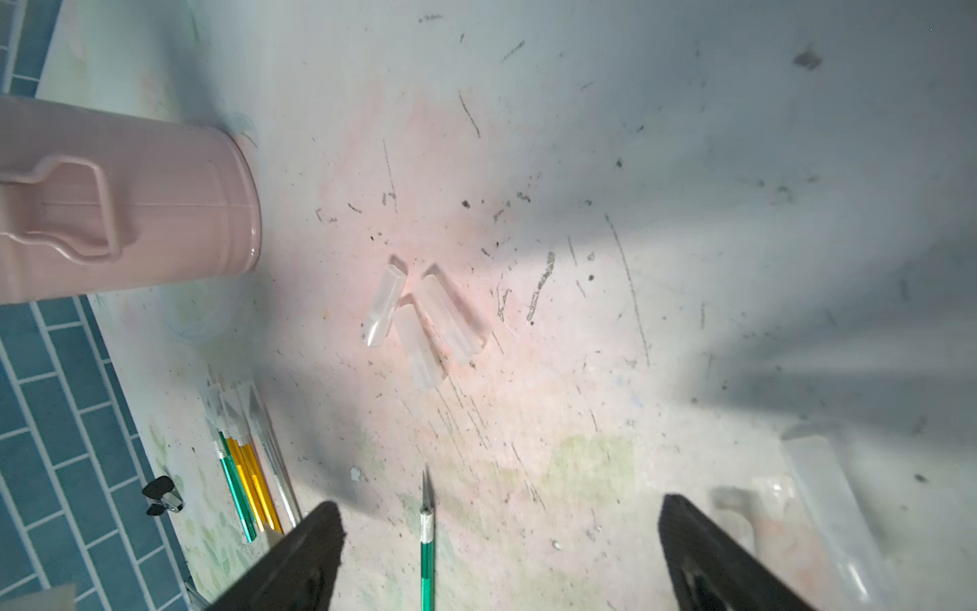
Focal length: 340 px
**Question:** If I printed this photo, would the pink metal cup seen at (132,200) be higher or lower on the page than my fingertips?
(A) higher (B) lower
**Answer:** A

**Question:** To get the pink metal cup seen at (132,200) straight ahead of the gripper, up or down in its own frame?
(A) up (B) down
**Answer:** A

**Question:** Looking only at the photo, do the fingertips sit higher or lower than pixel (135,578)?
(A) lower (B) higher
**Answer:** B

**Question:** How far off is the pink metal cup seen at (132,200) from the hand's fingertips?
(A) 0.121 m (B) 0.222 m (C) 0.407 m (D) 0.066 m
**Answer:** B

